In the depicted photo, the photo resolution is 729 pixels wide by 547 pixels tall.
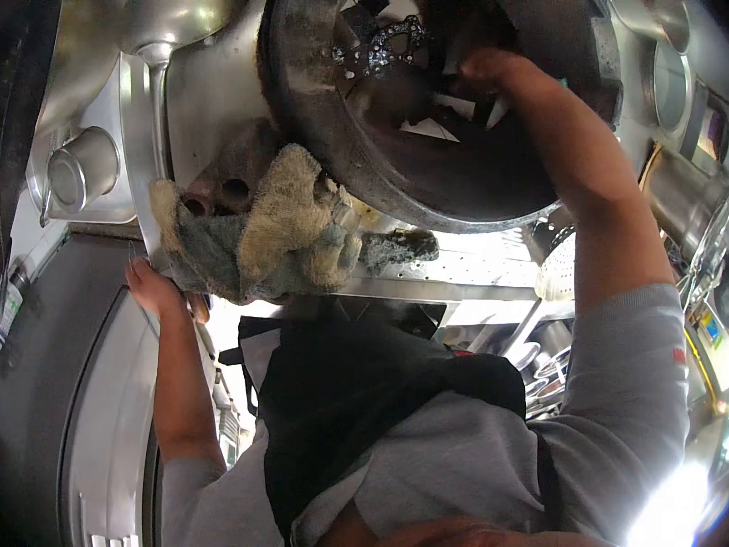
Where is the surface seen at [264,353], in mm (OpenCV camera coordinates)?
(-165, 134, 430)

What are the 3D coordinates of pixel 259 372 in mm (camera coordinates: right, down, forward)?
(-175, 168, 428)

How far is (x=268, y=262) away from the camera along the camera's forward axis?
224mm

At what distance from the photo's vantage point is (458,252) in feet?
1.554

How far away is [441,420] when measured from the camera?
0.618 ft

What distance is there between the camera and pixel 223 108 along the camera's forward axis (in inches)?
10.28

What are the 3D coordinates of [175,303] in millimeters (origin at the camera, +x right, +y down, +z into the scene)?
(-284, 49, 352)

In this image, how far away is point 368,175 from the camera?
0.753ft

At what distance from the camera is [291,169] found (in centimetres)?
21.0

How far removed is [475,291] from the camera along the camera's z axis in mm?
526

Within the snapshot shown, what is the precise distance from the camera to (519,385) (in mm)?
184

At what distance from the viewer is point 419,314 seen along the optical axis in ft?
1.539
